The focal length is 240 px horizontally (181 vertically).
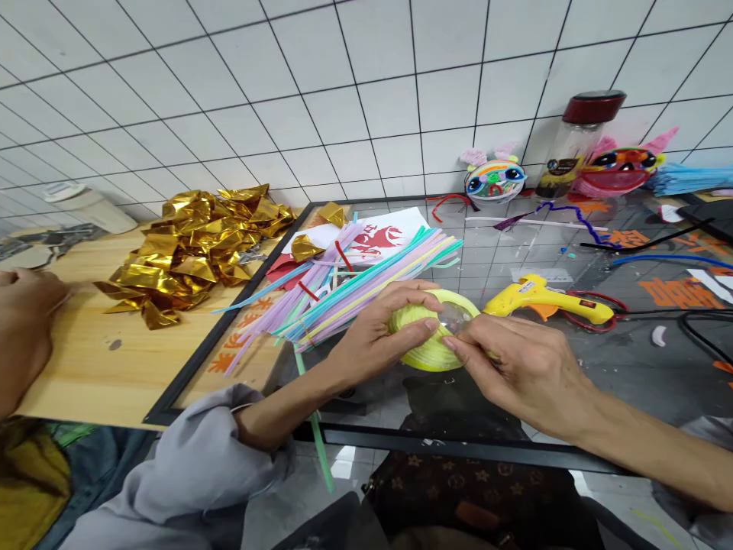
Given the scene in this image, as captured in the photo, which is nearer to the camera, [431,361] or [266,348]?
[431,361]

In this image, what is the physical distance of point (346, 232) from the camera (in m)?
0.466

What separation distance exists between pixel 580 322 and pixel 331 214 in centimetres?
47.9

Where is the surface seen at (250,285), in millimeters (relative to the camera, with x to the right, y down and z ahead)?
(-194, 25, 440)

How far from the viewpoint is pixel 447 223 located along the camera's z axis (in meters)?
0.617

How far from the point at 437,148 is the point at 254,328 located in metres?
0.527

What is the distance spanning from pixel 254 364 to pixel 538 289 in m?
0.388

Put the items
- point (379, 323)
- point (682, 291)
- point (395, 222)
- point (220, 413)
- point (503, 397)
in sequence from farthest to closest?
point (395, 222)
point (682, 291)
point (220, 413)
point (379, 323)
point (503, 397)

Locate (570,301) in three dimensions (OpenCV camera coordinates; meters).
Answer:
(0.240, 0.041, 0.252)

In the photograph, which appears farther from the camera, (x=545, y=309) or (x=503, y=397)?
(x=545, y=309)

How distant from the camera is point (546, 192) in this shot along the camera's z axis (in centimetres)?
43.6

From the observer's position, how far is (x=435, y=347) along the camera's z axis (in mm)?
196

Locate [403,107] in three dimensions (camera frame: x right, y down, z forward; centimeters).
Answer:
(6.6, -38.5, 40.9)

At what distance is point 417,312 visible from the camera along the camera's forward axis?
20.9 centimetres

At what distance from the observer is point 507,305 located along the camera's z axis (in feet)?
0.889

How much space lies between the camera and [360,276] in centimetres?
34.6

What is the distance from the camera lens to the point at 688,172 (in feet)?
1.139

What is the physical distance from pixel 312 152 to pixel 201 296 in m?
0.424

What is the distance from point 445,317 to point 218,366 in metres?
0.314

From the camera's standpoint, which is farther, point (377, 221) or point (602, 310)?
point (377, 221)

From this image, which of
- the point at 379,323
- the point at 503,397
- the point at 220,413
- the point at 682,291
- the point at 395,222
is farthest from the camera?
the point at 395,222

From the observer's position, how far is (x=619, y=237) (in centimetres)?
33.5

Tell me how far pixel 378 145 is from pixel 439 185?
0.551 ft
